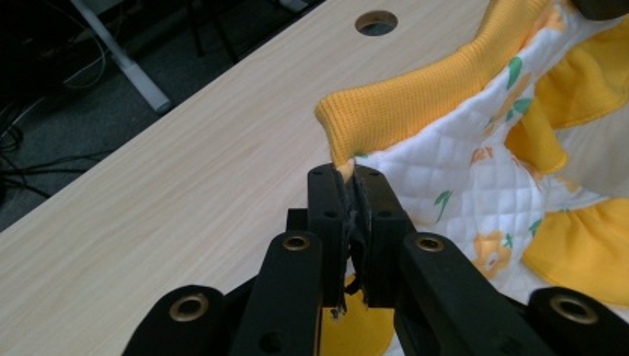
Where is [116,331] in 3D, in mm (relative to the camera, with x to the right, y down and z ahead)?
(-150, 116, 247)

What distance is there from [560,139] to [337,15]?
28.1cm

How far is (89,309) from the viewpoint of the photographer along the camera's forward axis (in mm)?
259

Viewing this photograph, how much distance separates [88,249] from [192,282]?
10.9 cm

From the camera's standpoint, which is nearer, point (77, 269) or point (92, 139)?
point (77, 269)

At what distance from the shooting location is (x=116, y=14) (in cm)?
169.9

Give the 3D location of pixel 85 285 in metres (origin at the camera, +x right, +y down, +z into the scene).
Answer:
(-0.190, 0.090, 0.270)

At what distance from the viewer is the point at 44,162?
1.31m

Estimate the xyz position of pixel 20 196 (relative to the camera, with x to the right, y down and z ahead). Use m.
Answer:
(-1.126, 0.072, 1.248)

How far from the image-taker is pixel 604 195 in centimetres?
24.2

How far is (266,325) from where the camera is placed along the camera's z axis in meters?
0.05

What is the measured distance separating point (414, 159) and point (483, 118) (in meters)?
0.03

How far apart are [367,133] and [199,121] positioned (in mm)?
279

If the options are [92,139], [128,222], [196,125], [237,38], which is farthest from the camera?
[237,38]

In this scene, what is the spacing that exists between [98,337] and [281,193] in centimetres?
17.6

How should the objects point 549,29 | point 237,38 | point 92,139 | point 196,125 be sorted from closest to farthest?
point 549,29
point 196,125
point 92,139
point 237,38

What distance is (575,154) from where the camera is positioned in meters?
0.26

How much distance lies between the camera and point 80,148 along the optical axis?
1.32 m

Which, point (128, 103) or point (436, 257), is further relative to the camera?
point (128, 103)

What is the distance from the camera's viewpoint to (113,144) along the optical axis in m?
1.30

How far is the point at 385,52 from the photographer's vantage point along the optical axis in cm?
35.9

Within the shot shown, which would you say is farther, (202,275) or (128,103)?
(128,103)

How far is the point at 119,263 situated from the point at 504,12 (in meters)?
0.31
